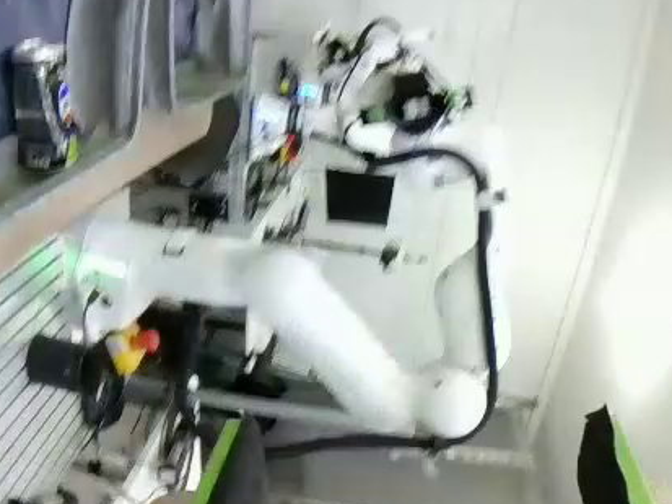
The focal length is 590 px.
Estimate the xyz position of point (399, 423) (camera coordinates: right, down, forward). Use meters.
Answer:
(0.100, 0.277, 0.919)

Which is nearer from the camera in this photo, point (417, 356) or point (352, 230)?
point (352, 230)

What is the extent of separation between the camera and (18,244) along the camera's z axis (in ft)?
1.734

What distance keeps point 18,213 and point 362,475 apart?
3663mm

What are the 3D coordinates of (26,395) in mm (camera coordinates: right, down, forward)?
(-480, 215, 805)

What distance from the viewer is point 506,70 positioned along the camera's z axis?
11.302 feet

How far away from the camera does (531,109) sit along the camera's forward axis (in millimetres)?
3525

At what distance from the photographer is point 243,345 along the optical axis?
2329mm

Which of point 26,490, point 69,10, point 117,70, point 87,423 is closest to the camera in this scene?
point 69,10

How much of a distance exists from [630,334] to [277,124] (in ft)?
7.908

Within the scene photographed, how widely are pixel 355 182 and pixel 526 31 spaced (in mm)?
1470

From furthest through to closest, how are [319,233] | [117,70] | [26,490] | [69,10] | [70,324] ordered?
[319,233], [70,324], [26,490], [117,70], [69,10]

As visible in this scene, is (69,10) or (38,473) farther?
(38,473)

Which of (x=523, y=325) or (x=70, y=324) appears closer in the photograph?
(x=70, y=324)

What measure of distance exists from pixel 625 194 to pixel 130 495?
3.441 meters

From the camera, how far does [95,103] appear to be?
0.578m

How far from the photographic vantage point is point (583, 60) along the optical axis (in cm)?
336.0

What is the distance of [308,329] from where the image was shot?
2.912 feet

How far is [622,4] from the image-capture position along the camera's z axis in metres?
3.178

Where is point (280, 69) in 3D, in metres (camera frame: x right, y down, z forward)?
(-0.224, -0.715, 2.233)

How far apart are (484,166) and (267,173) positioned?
148.3 cm

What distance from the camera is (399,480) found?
12.220 feet

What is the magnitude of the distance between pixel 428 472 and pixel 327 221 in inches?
71.86
